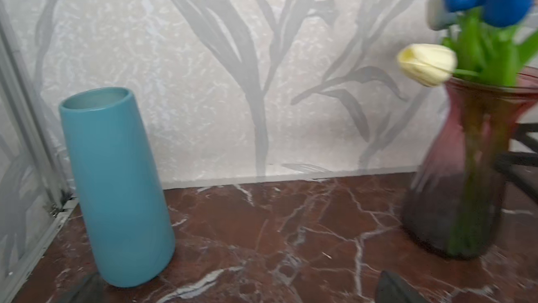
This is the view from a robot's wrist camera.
Prompt: Which vertical edge of the frame is not the closest one to the teal vase at column 113, row 165, left or right?
Response: right

Prompt: Suppose a tracker confused the two and placed the teal vase at column 113, row 165 at the red vase at column 457, row 187's location. In the image, is its error toward the right or left?
Response: right

Prompt: After turning this image 90 degrees to the right, is the red vase at column 457, row 187 in the bottom or top half?
Response: bottom

